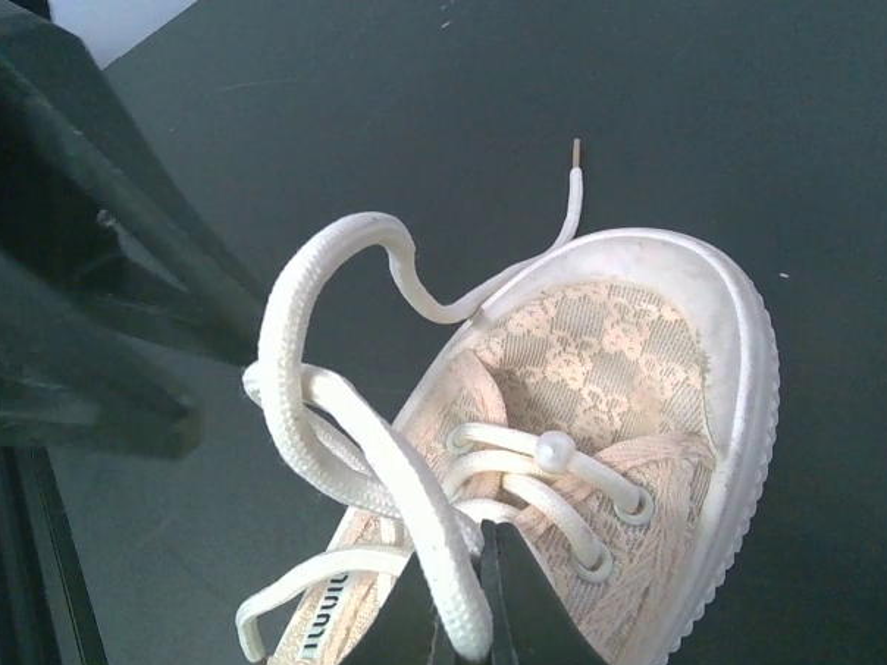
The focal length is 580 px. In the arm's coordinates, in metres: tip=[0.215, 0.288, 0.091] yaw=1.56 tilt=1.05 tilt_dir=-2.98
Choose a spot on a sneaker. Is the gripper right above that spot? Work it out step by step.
Sneaker: at (596, 410)
Where the gripper would land: (471, 554)
Error right in the picture ≈ 0.020 m
Error up in the picture ≈ 0.048 m
Picture right, in the arm's axes = (cos(yaw), sin(yaw)) = (cos(1.56), sin(1.56)) = (0.011, 1.000)
Picture up, in the arm's axes = (-sin(yaw), cos(yaw)) = (-1.000, 0.011)
Move = error right × picture right + error up × picture up = 0.020 × (0.011, 1.000) + 0.048 × (-1.000, 0.011) = (-0.048, 0.021) m
Goal = tip + move = (0.215, 0.288) + (-0.048, 0.021) = (0.167, 0.309) m
Length of the move = √((-0.048)² + 0.021²) = 0.052 m
Lined up (within 0.02 m)? 0.052 ≥ 0.02, so no
